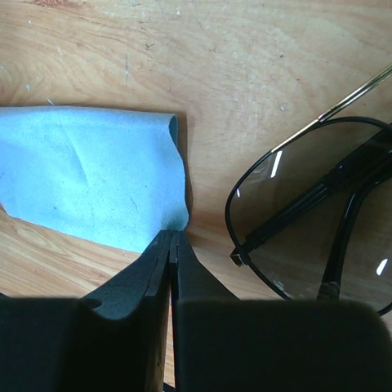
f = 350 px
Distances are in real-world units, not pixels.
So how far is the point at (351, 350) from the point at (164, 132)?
10.5 centimeters
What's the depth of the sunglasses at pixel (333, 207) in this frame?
11.3 centimeters
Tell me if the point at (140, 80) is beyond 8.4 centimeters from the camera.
Yes
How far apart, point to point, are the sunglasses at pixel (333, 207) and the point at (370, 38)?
5.0 centimeters
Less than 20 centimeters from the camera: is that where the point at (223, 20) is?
Yes
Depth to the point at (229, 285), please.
15.1 centimeters
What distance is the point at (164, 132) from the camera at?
12.6 centimeters
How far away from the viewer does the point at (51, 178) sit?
17.0 centimeters
